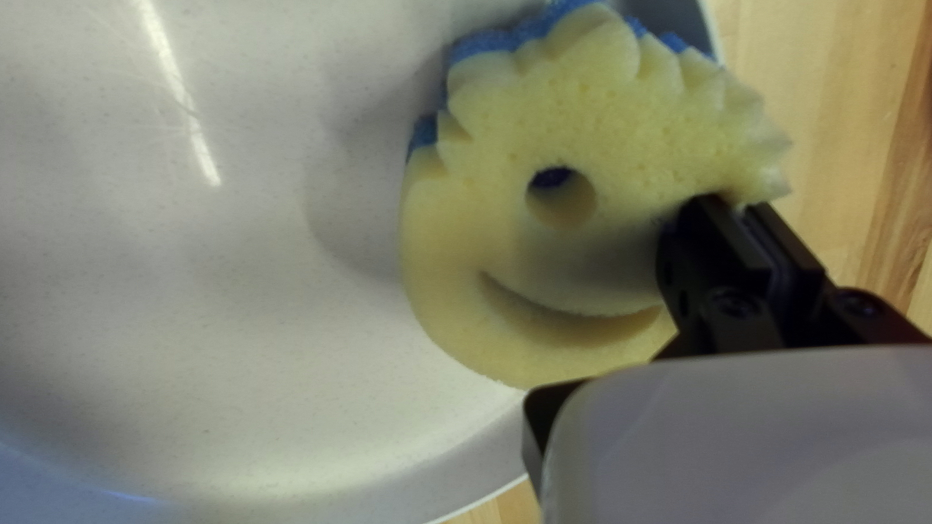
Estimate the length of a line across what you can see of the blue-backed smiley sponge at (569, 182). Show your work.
Real span ≈ 10.0 cm
Edge pixels: (440, 346), (681, 42)
Span in pixels = √((681 − 440)² + (346 − 42)²) = 388 px
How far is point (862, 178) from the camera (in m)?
0.231
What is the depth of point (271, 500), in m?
0.229
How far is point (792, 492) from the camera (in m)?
0.062
